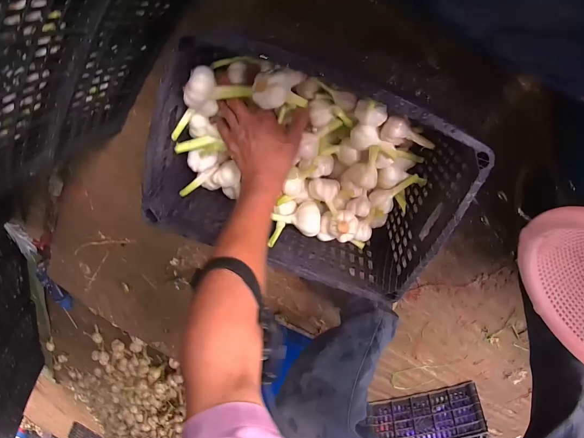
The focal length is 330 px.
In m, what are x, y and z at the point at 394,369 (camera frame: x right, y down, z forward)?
(0.318, 0.478, 0.944)

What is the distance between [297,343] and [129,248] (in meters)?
0.505

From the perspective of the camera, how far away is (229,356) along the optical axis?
0.258 m

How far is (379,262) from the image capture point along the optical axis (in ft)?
1.809

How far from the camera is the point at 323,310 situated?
2.757 feet

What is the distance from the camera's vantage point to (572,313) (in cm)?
25.0

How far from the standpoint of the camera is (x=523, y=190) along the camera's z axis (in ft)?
1.935

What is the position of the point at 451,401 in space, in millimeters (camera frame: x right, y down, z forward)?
(534, 629, 922)

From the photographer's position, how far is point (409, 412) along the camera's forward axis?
0.963 meters

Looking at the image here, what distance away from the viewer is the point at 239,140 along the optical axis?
0.437m

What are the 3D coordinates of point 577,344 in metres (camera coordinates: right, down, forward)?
(0.301, 0.129, 0.238)

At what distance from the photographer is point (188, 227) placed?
19.98 inches

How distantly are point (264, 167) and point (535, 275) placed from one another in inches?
12.97

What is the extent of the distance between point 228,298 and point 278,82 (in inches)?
10.23

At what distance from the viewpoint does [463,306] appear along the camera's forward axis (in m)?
0.789

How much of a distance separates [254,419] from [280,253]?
1.052 ft
